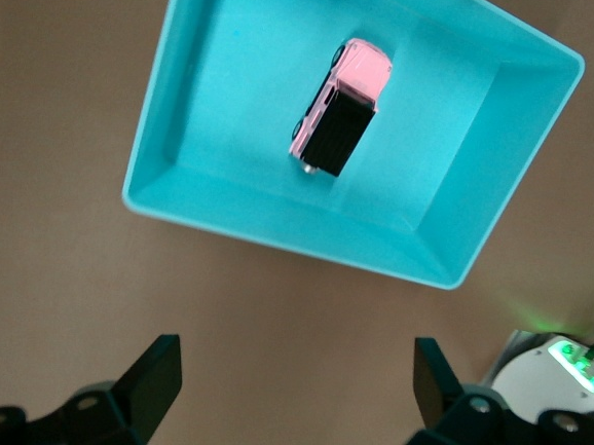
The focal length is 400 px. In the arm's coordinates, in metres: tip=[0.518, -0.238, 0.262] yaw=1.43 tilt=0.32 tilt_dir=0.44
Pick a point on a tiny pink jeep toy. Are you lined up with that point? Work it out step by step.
Tiny pink jeep toy: at (328, 134)
Going straight down, the gripper lands at: (266, 162)
Offset right in the image ≈ 0.055 m
Offset up in the image ≈ 0.037 m
Image right, in the arm's axes = (cos(yaw), sin(yaw)) = (cos(1.43), sin(1.43)) = (0.140, 0.990)
Image up, in the arm's axes = (-sin(yaw), cos(yaw)) = (-0.990, 0.140)
Move = offset right × image right + offset up × image up = 0.055 × (0.140, 0.990) + 0.037 × (-0.990, 0.140) = (-0.029, 0.060) m
Target = tip + move = (0.518, -0.238) + (-0.029, 0.060) = (0.489, -0.178) m
Length of the move = √((-0.029)² + 0.060²) = 0.067 m
Lined up (within 0.02 m)? 0.067 ≥ 0.02, so no
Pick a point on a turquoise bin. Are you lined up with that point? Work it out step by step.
Turquoise bin: at (476, 93)
Going straight down, the gripper lands at: (266, 162)
Offset right in the image ≈ 0.228 m
Offset up in the image ≈ 0.064 m
Image right, in the arm's axes = (cos(yaw), sin(yaw)) = (cos(1.43), sin(1.43)) = (0.140, 0.990)
Image up, in the arm's axes = (-sin(yaw), cos(yaw)) = (-0.990, 0.140)
Move = offset right × image right + offset up × image up = 0.228 × (0.140, 0.990) + 0.064 × (-0.990, 0.140) = (-0.031, 0.235) m
Target = tip + move = (0.518, -0.238) + (-0.031, 0.235) = (0.487, -0.003) m
Length of the move = √((-0.031)² + 0.235²) = 0.237 m
Lined up (within 0.02 m)? 0.237 ≥ 0.02, so no
